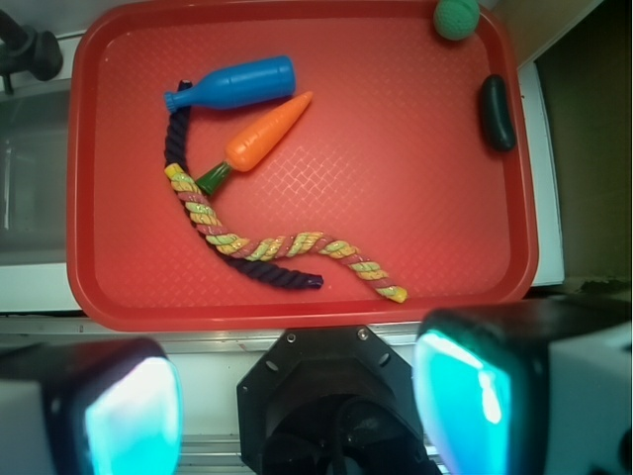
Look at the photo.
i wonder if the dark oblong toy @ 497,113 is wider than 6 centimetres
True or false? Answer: false
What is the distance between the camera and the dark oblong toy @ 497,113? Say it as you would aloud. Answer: twenty-seven centimetres
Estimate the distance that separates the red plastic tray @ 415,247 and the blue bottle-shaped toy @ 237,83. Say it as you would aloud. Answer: twenty centimetres
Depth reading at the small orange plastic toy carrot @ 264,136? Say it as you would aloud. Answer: twenty-seven centimetres
